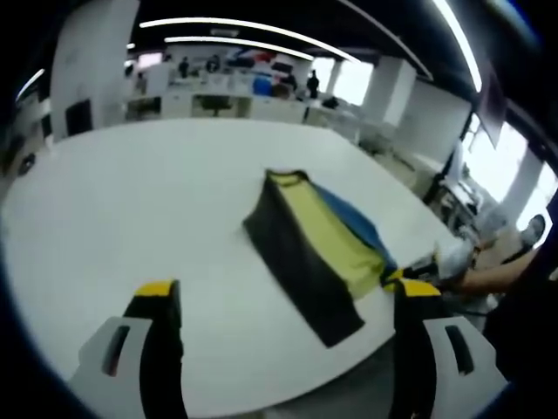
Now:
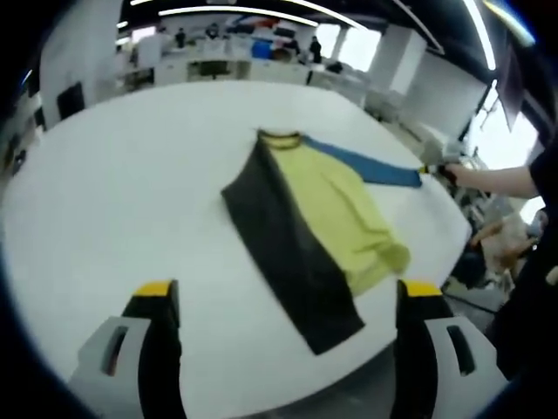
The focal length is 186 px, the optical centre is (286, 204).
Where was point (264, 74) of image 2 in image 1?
[264, 111]
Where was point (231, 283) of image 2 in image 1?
[253, 290]
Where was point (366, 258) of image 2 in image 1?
[362, 271]
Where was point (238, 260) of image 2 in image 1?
[258, 273]
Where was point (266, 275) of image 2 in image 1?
[282, 284]
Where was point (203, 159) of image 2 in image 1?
[222, 191]
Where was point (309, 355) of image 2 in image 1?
[321, 348]
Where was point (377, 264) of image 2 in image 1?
[371, 276]
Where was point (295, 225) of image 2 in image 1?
[303, 246]
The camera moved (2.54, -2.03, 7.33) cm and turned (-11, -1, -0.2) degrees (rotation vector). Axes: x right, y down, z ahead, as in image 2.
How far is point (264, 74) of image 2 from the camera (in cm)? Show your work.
In image 1: (264, 111)
Lens distortion: too large to triangulate
Depth ≈ 191.2 cm
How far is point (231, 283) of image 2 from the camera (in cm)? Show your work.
In image 1: (253, 290)
Lens distortion: too large to triangulate
Depth ≈ 22.5 cm
